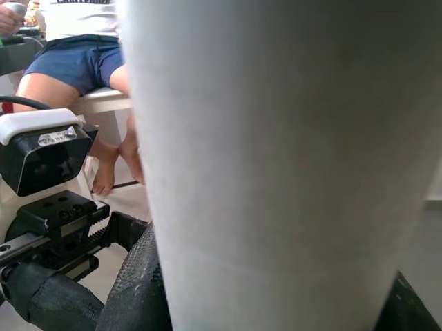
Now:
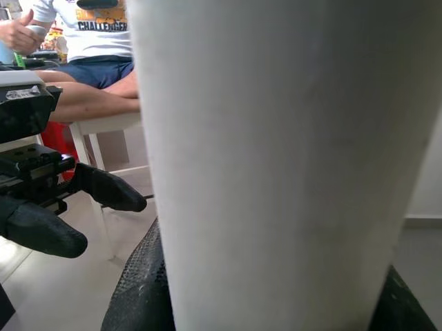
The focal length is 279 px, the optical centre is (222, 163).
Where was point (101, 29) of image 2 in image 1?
[81, 2]
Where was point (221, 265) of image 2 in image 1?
out of view
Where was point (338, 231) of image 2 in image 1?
out of view
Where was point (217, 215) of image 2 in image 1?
out of view
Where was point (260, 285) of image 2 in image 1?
out of view
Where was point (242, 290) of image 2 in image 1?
out of view
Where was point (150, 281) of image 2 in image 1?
on the gripper
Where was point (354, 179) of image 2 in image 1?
out of view
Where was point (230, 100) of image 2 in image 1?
out of view
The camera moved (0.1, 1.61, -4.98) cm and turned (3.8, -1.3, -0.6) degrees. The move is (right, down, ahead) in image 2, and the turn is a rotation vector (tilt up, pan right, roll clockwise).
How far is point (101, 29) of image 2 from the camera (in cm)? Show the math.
Same point in image 1: (81, 2)
Lens distortion: small
Corrected for the turn = (81, 2) rotated by (-3.8, 1.3, 0.6) degrees = (95, 26)
Shift in x = 95 − 101 = -6 px, too small to triangulate
Depth ≈ 103.0 cm
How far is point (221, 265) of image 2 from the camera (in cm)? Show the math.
Same point in image 1: out of view, so can't triangulate
Depth ≈ 6.5 cm
